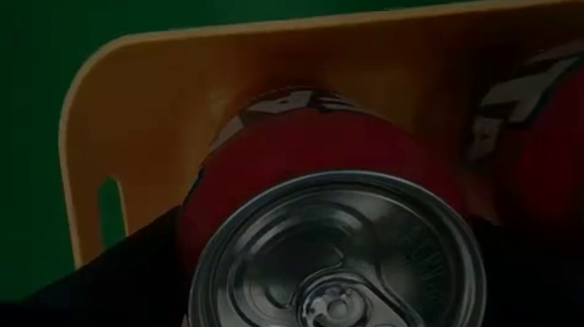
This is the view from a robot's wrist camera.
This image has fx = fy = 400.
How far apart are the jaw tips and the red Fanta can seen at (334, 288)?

Roughly 1.4 inches

